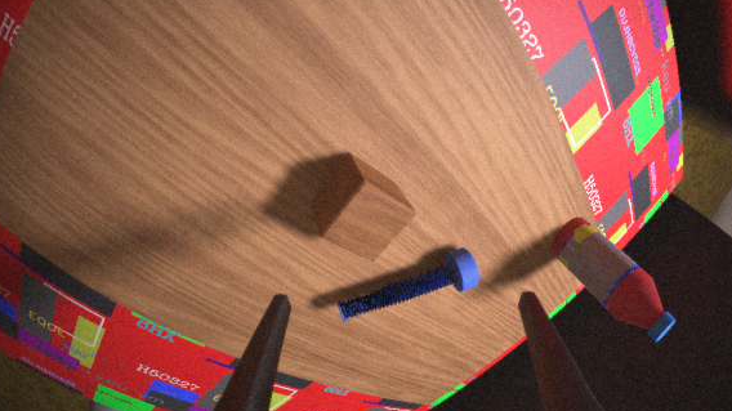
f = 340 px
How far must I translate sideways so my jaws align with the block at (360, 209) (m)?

left 0.025

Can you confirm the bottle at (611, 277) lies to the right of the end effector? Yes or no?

Yes.

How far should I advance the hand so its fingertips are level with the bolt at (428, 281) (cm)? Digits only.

10.1

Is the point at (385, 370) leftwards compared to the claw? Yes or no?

Yes.

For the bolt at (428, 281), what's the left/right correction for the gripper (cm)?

right 2.0

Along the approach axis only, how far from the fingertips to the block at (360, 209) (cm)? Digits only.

6.3

